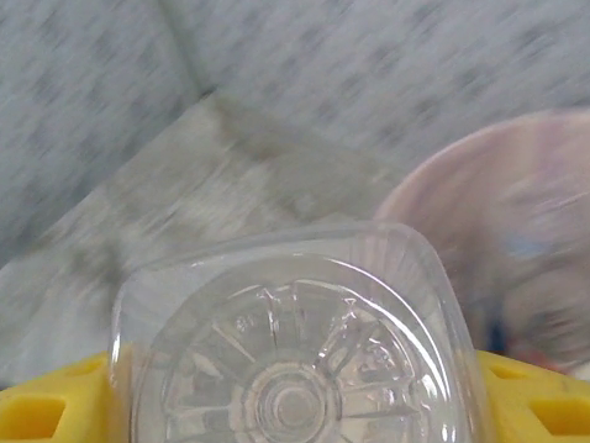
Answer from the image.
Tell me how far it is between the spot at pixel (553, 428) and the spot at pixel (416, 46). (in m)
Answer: 0.542m
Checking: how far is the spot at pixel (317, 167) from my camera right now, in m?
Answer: 0.730m
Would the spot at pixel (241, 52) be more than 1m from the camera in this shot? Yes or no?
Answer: No
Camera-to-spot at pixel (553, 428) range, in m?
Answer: 0.064m
